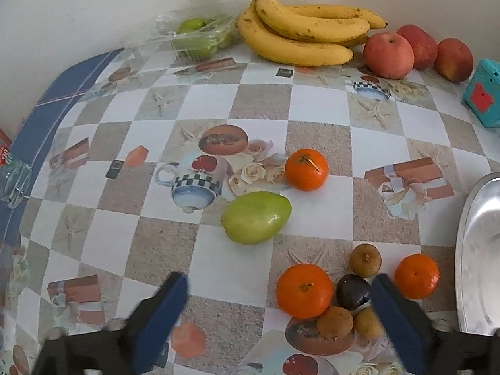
> Looking from the bottom of the picture upward, is the green mango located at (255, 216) seen later than the orange located at (304, 288)?
Yes
> To group a napkin with the steel plate located at (485, 245), which side of the photo, right or left, should it be placed on?
Right
> With pixel rows counted downward from the top edge, which has the larger row number, the orange located at (304, 288) or the green mango?
The orange
